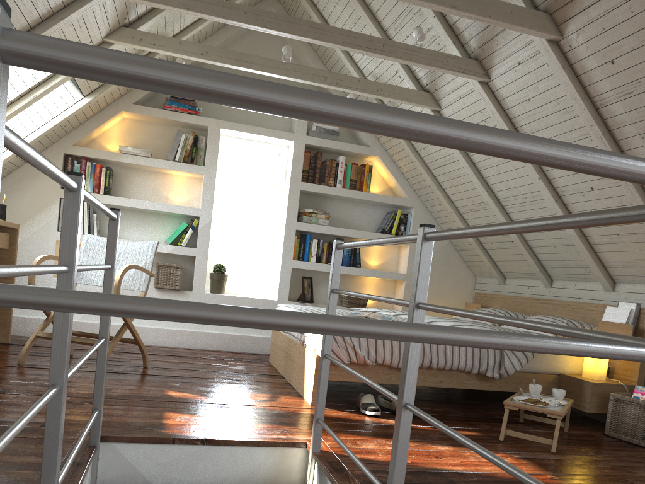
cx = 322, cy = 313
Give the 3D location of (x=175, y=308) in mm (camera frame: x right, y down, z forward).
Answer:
(-110, -4, 413)

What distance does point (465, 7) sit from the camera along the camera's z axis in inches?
93.9

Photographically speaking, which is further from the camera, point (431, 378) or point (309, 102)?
point (431, 378)

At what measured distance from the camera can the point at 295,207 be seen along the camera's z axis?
4.63 meters

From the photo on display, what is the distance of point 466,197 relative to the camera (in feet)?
13.9

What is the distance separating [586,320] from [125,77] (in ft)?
12.0

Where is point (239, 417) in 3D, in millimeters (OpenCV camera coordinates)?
(-376, 470, 2517)

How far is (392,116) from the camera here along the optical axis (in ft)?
1.44

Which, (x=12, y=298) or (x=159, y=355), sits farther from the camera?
(x=159, y=355)

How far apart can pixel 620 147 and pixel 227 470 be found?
2.37m

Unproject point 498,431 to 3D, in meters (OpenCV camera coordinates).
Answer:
(0.90, 0.60, 2.82)

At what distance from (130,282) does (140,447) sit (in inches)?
61.8

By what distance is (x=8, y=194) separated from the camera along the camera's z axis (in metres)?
4.08

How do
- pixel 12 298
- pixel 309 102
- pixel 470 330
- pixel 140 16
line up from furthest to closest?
pixel 140 16, pixel 470 330, pixel 309 102, pixel 12 298

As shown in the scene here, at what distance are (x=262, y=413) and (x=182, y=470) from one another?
579 millimetres

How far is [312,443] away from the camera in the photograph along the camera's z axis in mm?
2145

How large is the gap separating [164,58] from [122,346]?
2158 mm

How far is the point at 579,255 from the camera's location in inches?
141

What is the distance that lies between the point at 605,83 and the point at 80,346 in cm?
356

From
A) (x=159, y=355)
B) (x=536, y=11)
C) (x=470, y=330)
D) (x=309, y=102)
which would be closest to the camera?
(x=309, y=102)

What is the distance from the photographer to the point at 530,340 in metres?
0.49

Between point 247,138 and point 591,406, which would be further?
point 247,138

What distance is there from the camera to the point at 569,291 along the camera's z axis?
12.7 feet
